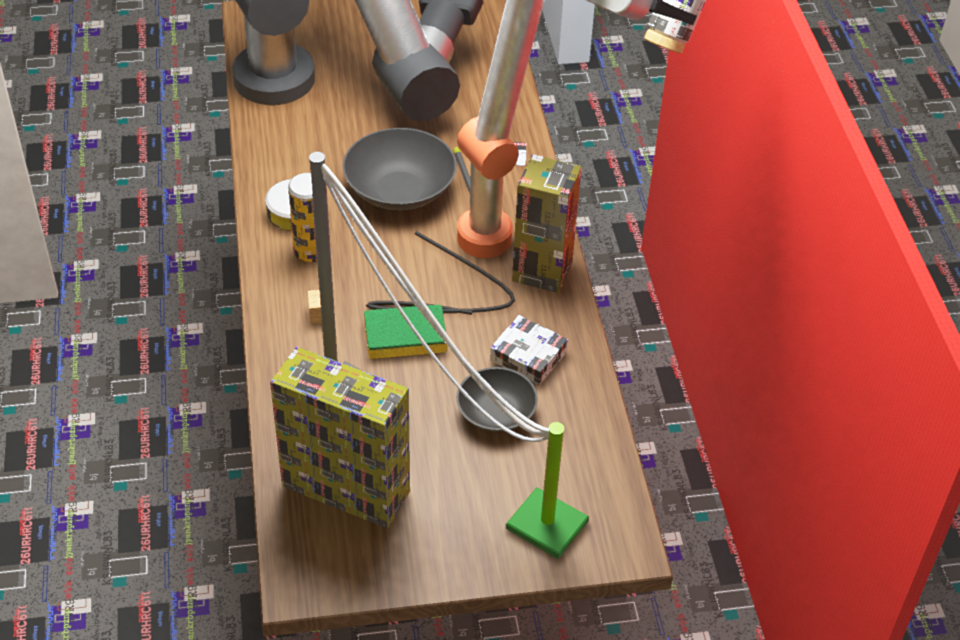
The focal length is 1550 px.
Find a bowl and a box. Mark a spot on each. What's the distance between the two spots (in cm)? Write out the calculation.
Bowl: pixel (399, 168), depth ≈ 241.2 cm
Box: pixel (545, 223), depth ≈ 215.3 cm
Offset in the image plane ≈ 23.9 cm
Depth offset = 241.2 - 215.3 = 25.9 cm
Straight-line distance = √(offset in the image plane² + depth offset²) = √(23.9² + 25.9²) = 35.2 cm
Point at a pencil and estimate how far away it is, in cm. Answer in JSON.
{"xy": [462, 167], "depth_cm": 241.0}
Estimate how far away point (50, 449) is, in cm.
292.7
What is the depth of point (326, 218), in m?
1.834
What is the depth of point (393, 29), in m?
2.373
